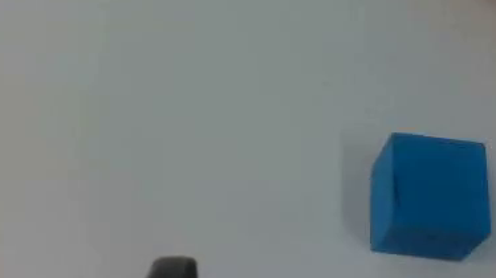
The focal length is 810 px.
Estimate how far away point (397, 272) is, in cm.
43.2
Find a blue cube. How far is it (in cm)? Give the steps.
Pixel: (430, 205)
Endpoints: (426, 257), (437, 137)
Size in pixels = √((437 - 426)² + (257 - 137)²) = 121 px
Physical size ≈ 6.4 cm
Distance = focal length × physical size / size in pixels = 810 × 6.4 / 121 = 42.8 cm
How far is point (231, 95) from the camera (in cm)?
47.9
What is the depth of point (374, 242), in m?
0.432
